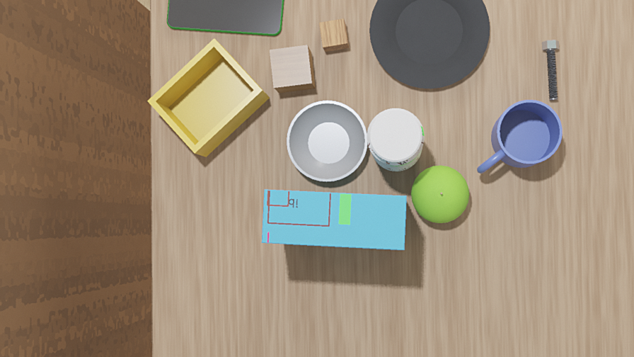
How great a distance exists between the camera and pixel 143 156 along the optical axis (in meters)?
2.03

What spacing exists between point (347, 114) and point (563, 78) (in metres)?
0.28

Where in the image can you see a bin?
(208, 99)

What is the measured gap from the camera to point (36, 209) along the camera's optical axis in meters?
1.43

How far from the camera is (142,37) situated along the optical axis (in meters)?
2.03

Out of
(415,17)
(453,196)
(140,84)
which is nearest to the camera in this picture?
(453,196)

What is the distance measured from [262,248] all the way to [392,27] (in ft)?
1.10

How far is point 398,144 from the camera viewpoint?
1.08m

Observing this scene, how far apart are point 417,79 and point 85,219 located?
0.71 metres

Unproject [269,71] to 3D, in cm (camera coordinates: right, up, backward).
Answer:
(-6.2, 14.2, -125.3)

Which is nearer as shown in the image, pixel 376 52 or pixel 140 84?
pixel 376 52

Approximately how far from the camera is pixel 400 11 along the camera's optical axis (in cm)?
123.6

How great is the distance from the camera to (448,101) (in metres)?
1.23

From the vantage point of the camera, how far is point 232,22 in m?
1.25

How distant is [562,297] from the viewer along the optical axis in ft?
3.95

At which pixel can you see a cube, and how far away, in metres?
(334,35), 1.214 metres

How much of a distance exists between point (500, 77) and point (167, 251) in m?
0.49

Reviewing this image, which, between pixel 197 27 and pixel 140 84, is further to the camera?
pixel 140 84

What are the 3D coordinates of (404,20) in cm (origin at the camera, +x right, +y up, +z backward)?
(11.4, 20.6, -123.6)

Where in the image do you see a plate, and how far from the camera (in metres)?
(429, 39), 1.231 metres
